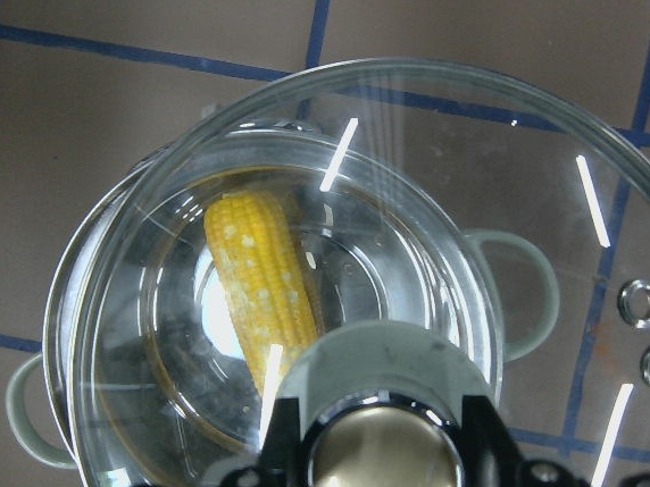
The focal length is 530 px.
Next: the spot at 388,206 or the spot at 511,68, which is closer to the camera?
the spot at 388,206

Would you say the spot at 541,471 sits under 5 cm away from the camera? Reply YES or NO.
NO

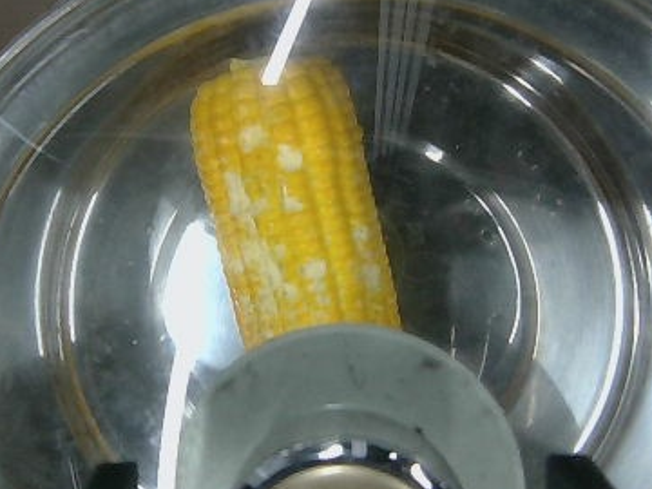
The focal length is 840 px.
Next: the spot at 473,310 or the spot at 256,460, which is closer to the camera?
the spot at 256,460

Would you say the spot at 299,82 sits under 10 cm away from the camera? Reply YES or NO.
NO

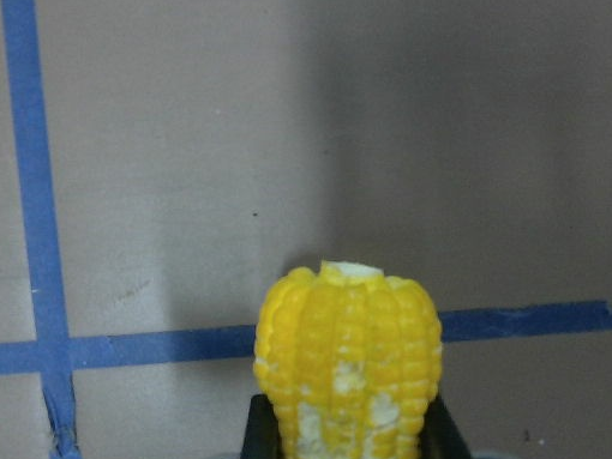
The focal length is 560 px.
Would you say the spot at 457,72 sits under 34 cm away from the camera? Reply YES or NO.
YES

